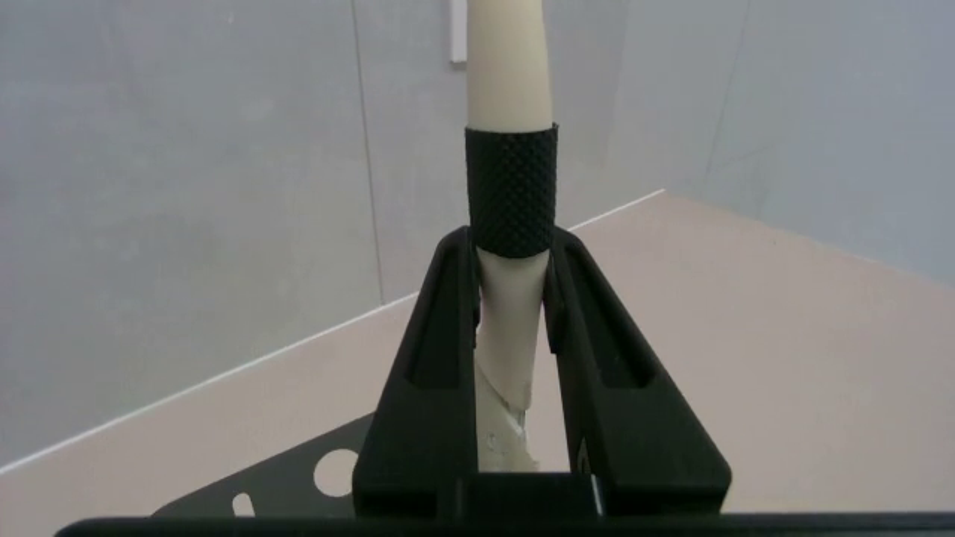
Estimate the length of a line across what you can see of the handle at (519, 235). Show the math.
True size ≈ 1.7 cm
Edge pixels: (472, 235), (552, 235)
Apparent size = 552 - 472 = 80 px
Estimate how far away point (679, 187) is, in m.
0.781
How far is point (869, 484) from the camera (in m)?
0.395
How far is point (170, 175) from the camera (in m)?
0.337
